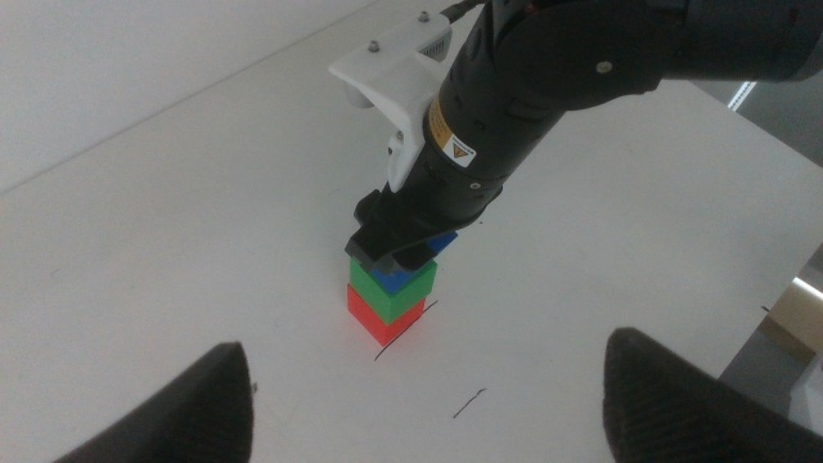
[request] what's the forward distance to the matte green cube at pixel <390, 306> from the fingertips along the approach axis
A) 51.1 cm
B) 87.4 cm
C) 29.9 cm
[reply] C) 29.9 cm
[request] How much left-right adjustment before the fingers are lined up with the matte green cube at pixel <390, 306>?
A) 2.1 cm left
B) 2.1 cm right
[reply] A) 2.1 cm left
